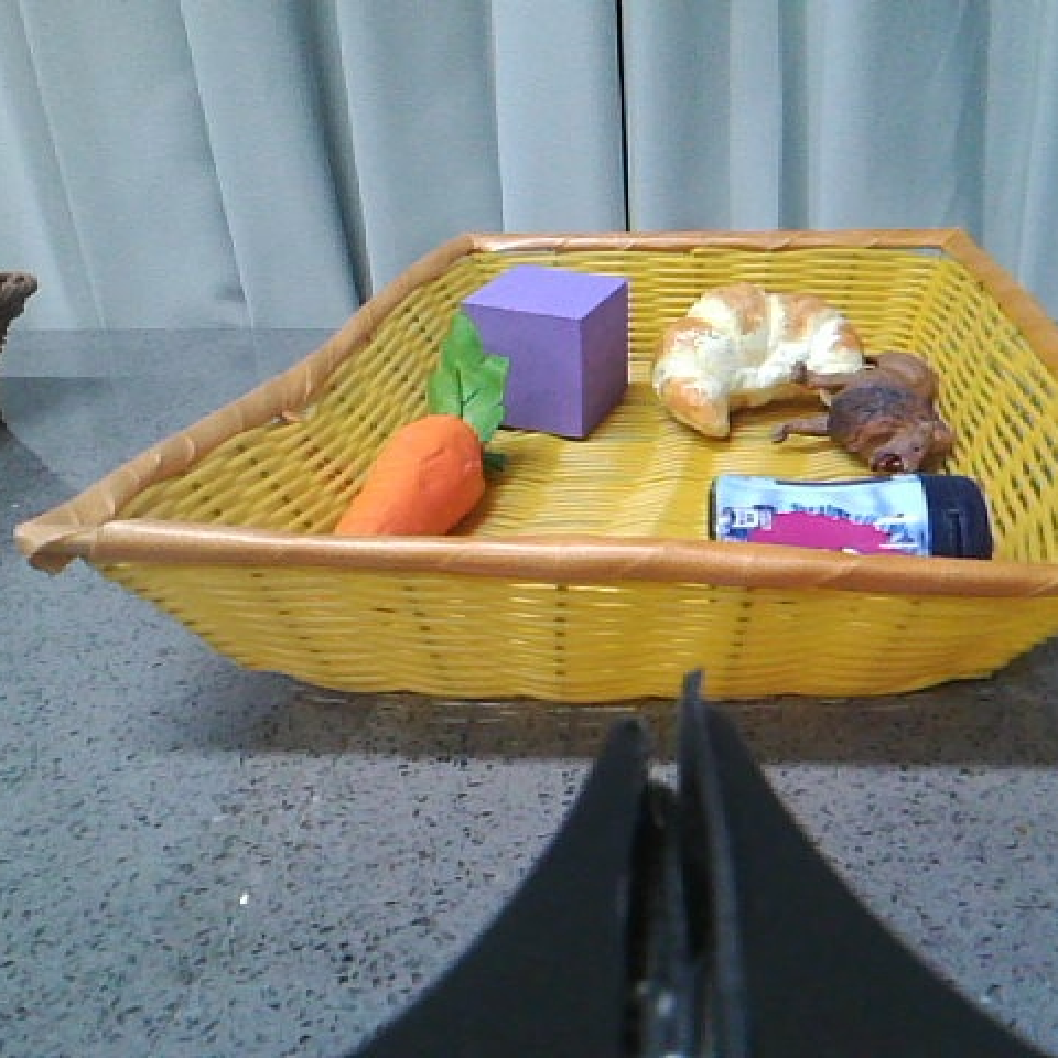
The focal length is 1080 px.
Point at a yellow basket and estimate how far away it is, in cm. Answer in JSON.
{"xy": [583, 589], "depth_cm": 25.9}
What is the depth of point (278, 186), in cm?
75.3
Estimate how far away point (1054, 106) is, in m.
0.680
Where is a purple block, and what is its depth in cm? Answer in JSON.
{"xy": [558, 320], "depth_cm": 47.7}
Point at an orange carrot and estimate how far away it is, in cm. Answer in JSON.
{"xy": [422, 486], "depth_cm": 38.3}
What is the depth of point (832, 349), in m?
0.495
